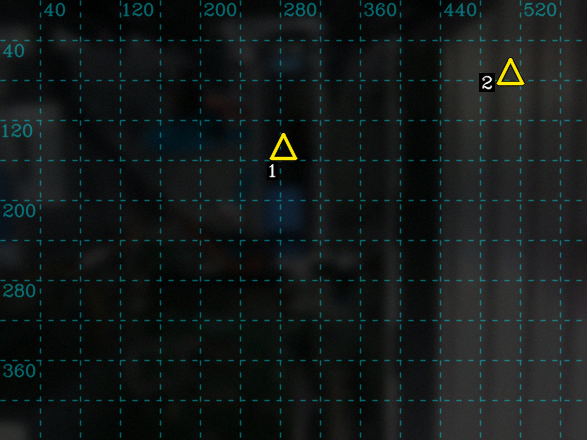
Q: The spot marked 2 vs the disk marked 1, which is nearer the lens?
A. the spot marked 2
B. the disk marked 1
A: B. the disk marked 1
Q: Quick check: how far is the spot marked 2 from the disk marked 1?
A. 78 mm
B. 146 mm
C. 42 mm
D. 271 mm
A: D. 271 mm
